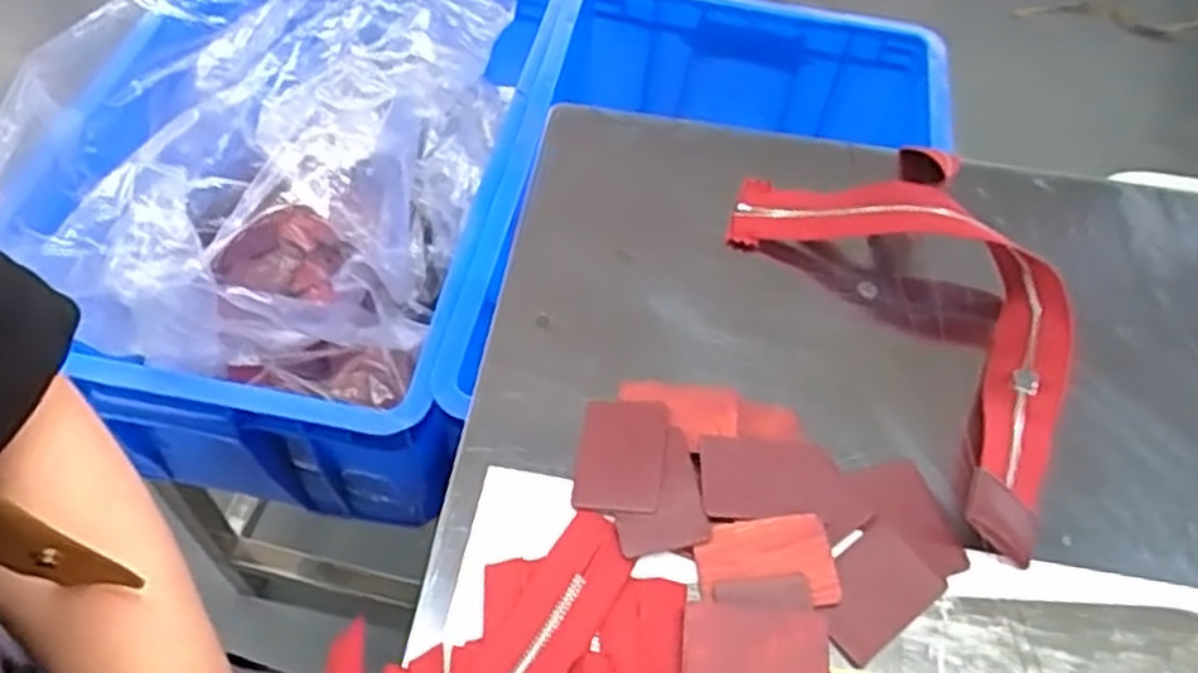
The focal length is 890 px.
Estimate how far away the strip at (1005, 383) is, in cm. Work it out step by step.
Opposite edges: (738, 190), (1035, 539)
Real span ≈ 20.8 cm
Apparent span = √((1035 − 738)² + (539 − 190)²) = 458 px
Distance = focal length × real span ÷ apparent span = 890 × 20.8 ÷ 458 = 40.4 cm
